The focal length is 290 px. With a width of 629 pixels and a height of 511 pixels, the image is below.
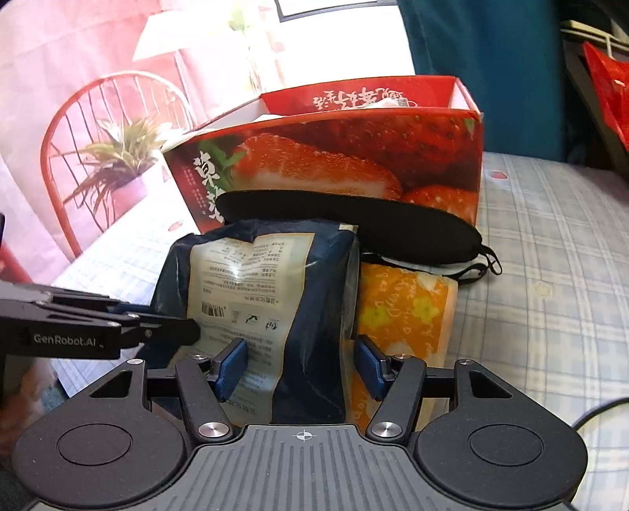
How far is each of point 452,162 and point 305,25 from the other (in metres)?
1.84

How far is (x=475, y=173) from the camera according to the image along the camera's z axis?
0.17m

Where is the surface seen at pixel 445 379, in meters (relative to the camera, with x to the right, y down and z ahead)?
(0.046, 0.033, 0.080)

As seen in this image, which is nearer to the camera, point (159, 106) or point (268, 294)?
point (268, 294)

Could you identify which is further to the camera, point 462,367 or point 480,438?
point 462,367

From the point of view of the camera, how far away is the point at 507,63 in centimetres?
28.0

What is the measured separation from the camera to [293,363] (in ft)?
0.45

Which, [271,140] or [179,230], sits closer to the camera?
[271,140]

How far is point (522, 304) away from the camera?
17.8 centimetres

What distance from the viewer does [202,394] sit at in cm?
7.0

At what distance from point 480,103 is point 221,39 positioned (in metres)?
0.71

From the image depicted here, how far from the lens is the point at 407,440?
0.05 meters

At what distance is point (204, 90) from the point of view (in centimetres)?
64.4

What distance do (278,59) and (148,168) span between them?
0.64 metres

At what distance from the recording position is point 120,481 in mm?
35

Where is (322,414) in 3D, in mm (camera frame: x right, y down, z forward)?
(10, 64, 125)

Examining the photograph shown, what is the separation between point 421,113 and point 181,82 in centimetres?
67.9

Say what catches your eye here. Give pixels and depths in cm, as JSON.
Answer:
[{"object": "orange floral packet", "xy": [404, 314], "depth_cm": 16.7}, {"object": "red chair", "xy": [79, 157], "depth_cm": 43.0}, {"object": "potted plant", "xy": [118, 164], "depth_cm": 51.4}]
